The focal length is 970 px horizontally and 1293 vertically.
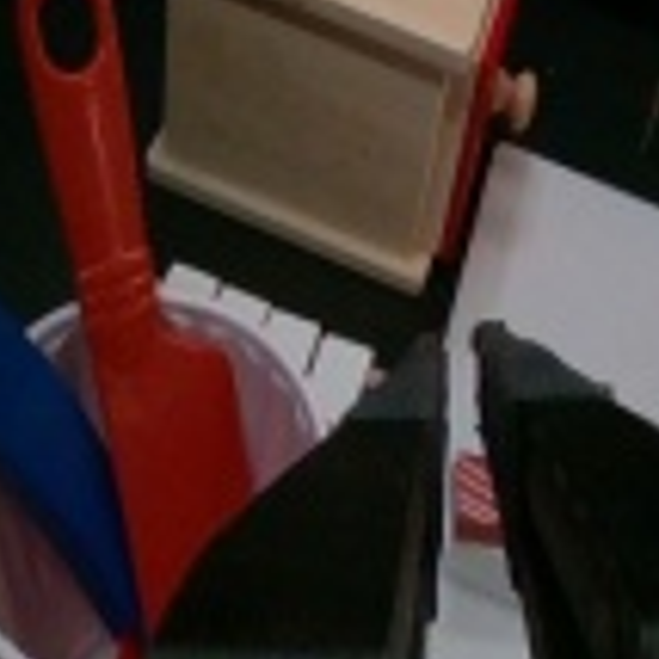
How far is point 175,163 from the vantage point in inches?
21.07

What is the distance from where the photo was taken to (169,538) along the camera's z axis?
30.8 centimetres

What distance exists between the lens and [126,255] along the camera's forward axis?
0.289 m

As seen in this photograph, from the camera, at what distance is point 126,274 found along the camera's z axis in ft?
0.950
